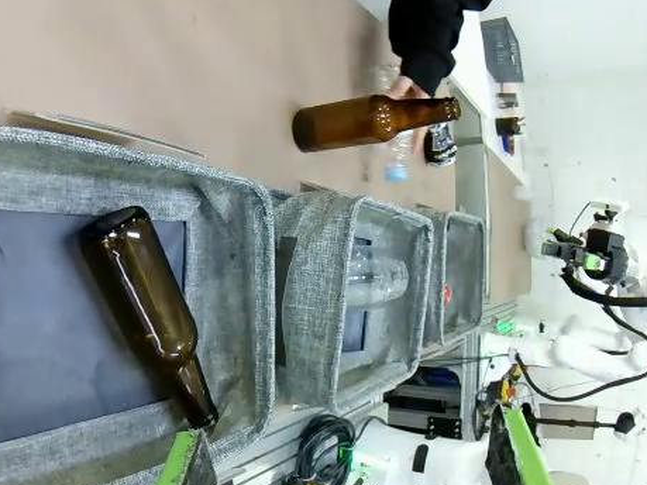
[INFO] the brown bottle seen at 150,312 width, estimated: 5.5 cm.
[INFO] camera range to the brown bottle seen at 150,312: 37.3 cm.
